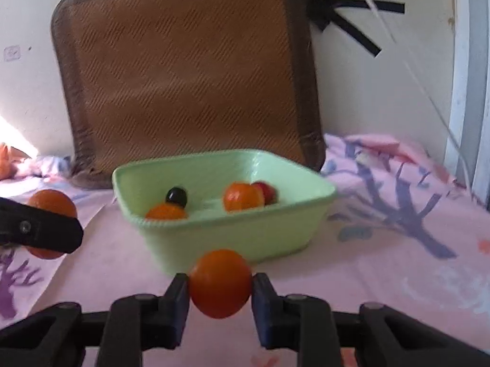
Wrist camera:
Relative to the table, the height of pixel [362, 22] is 21.8 centimetres.
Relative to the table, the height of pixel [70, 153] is 1.6 centimetres.
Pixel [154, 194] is 1.5 centimetres above the table.
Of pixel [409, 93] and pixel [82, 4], pixel [409, 93] is lower.
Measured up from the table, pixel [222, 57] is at 15.4 centimetres.
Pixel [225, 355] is 0.0 centimetres above the table.
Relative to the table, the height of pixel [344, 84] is 11.6 centimetres.
